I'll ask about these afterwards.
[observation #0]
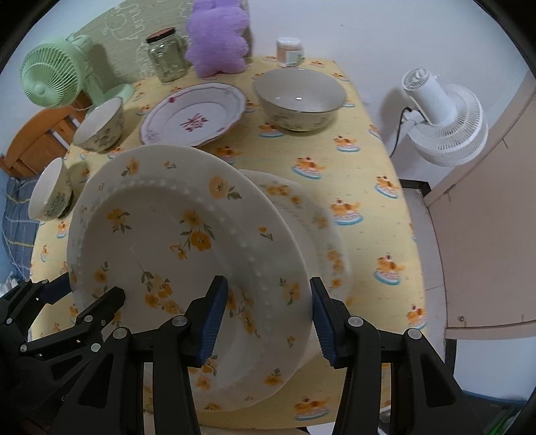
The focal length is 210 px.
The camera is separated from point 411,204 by 103 centimetres.
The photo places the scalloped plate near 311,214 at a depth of 21 centimetres.
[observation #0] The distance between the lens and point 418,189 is 107 centimetres.
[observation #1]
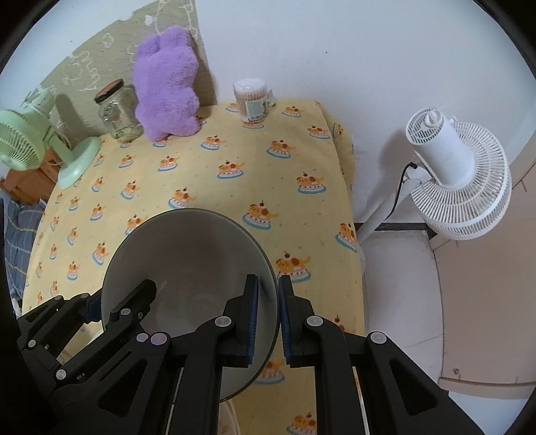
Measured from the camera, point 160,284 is 15 centimetres away.
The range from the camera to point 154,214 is 27 centimetres.
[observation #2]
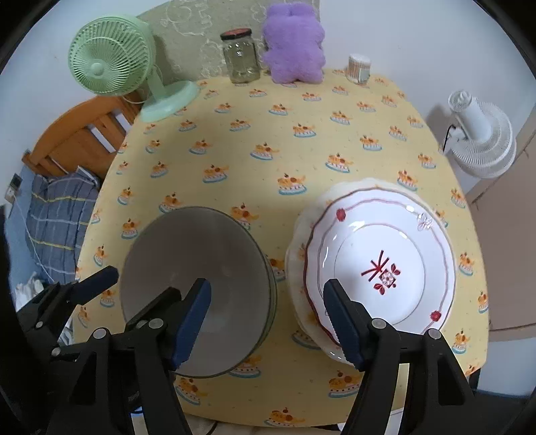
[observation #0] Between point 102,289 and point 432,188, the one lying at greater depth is point 432,188.
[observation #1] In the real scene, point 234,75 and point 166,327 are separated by 43 centimetres, point to point.
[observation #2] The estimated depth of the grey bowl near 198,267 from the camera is 15 centimetres.
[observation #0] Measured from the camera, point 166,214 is 12 centimetres away.
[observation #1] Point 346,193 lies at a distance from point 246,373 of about 25 centimetres.
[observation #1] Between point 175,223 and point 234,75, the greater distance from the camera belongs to point 234,75.
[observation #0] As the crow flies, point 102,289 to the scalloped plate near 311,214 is 21 centimetres.
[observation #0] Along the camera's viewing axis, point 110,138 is 26 centimetres out.
